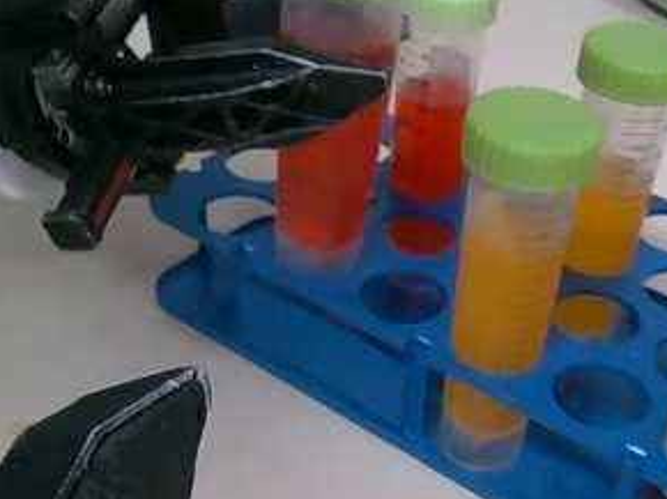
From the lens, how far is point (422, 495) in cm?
27.3

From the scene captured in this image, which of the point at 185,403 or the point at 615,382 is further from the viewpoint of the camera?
the point at 615,382

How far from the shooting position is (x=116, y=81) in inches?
9.72

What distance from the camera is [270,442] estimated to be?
0.29 metres

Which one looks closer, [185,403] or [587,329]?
[185,403]

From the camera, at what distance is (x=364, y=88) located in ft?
0.78

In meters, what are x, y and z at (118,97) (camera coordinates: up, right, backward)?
(0.038, -0.054, -0.245)

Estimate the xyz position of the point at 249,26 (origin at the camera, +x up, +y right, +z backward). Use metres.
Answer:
(0.068, -0.025, -0.294)

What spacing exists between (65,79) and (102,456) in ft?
0.60

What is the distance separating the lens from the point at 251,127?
0.792 feet

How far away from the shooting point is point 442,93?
30.4 cm

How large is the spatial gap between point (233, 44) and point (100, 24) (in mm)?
40

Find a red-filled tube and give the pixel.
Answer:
[327,187]

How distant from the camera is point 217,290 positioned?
34.2 centimetres

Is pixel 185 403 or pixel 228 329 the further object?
pixel 228 329

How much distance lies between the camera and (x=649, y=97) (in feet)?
0.83

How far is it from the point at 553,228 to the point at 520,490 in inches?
3.49

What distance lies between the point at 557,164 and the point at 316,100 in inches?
2.53
